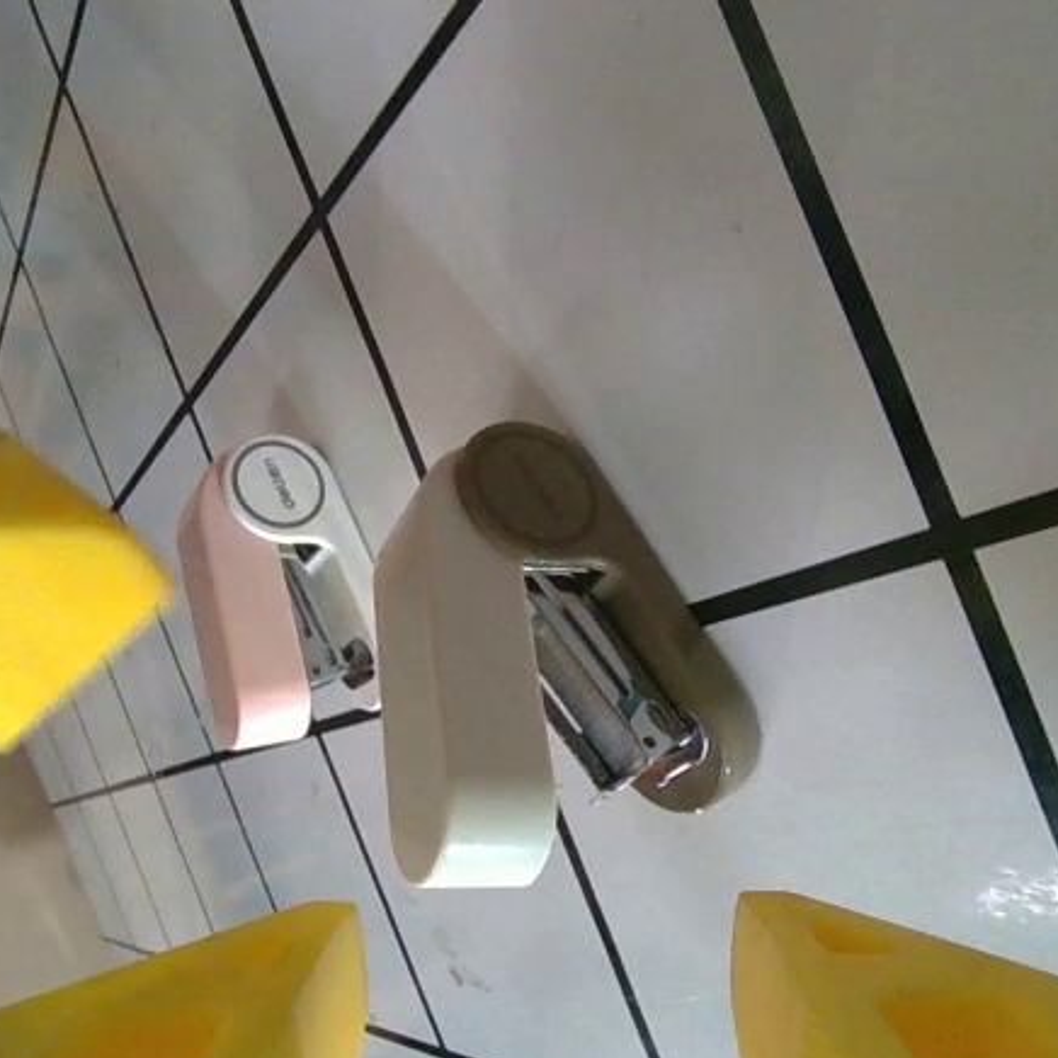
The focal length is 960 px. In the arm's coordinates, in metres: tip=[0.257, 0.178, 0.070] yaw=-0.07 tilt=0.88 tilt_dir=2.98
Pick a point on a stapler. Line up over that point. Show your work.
Stapler: pixel (520, 583)
Where the gripper would land: (883, 735)
Gap right in the image ≈ -0.043 m
Gap up in the image ≈ 0.017 m
Image right, in the arm's axes = (cos(yaw), sin(yaw)) = (cos(-0.07), sin(-0.07)) = (0.998, -0.070)
Image up, in the arm's axes = (-sin(yaw), cos(yaw)) = (0.070, 0.998)
Move = gap right * image right + gap up * image up = -0.043 * (0.998, -0.070) + 0.017 * (0.070, 0.998) = (-0.042, 0.020) m
Goal = tip + move = (0.257, 0.178) + (-0.042, 0.020) = (0.215, 0.198) m
Distance to move = sqrt((-0.042)^2 + 0.020^2) = 0.047 m
Lined up before the move (within 0.02 m)? 0.047 >= 0.02, so no
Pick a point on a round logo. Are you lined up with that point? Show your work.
Round logo: pixel (277, 486)
Where the gripper would land: (883, 735)
Gap right in the image ≈ -0.137 m
Gap up in the image ≈ 0.010 m
Image right, in the arm's axes = (cos(yaw), sin(yaw)) = (cos(-0.07), sin(-0.07)) = (0.998, -0.070)
Image up, in the arm's axes = (-sin(yaw), cos(yaw)) = (0.070, 0.998)
Move = gap right * image right + gap up * image up = -0.137 * (0.998, -0.070) + 0.010 * (0.070, 0.998) = (-0.136, 0.020) m
Goal = tip + move = (0.257, 0.178) + (-0.136, 0.020) = (0.121, 0.198) m
Distance to move = sqrt((-0.136)^2 + 0.020^2) = 0.137 m
Lined up (within 0.02 m)? 0.137 >= 0.02, so no
